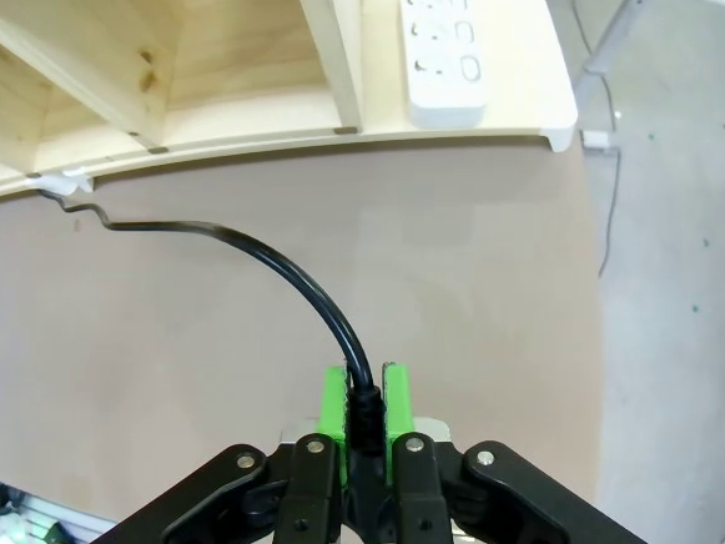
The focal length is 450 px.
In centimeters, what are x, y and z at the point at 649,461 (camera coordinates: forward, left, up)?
(119.2, -95.2, -62.4)

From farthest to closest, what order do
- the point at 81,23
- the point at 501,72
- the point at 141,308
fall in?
1. the point at 141,308
2. the point at 501,72
3. the point at 81,23

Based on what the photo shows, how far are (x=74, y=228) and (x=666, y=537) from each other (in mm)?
1859

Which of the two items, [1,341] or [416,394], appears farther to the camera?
[1,341]

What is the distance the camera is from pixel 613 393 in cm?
124.4

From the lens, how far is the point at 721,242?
127.0cm

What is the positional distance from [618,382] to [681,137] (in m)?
0.937

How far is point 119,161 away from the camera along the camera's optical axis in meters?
0.423

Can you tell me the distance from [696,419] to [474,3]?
1512 mm

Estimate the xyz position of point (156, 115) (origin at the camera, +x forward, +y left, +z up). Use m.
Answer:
(0.386, 0.197, 0.151)

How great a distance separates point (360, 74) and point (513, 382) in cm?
31.6

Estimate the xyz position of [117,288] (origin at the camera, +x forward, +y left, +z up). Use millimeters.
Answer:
(459, 276, -19)

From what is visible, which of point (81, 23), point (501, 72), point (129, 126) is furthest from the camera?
point (501, 72)

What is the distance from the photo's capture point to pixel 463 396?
1.344 feet

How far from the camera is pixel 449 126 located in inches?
15.31

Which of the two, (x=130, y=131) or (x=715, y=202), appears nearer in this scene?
(x=130, y=131)

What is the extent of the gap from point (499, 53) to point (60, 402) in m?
0.633

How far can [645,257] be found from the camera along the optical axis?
1297mm

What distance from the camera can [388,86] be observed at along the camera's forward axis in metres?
0.408

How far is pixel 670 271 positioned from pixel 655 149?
443 millimetres

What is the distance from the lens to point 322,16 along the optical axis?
0.771ft

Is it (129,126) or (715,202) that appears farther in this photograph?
(715,202)

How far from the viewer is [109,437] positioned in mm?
436
